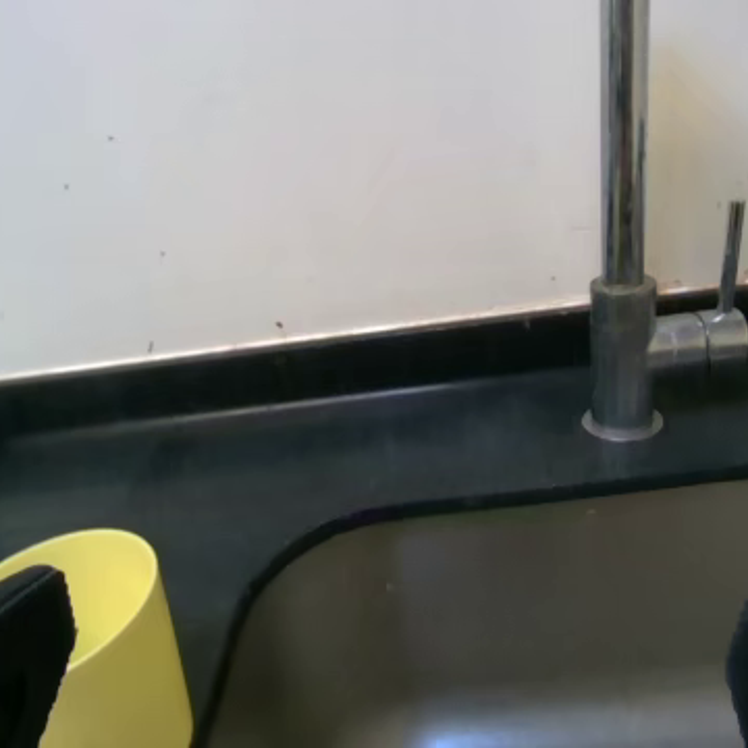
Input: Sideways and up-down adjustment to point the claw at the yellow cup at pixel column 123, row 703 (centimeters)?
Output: 9.3 left, 12.4 down
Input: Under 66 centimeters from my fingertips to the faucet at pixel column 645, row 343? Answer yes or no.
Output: yes
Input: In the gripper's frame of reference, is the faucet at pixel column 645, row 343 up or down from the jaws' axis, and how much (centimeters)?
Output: 9.2 down
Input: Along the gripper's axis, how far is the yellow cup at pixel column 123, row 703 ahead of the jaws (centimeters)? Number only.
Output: 7.5
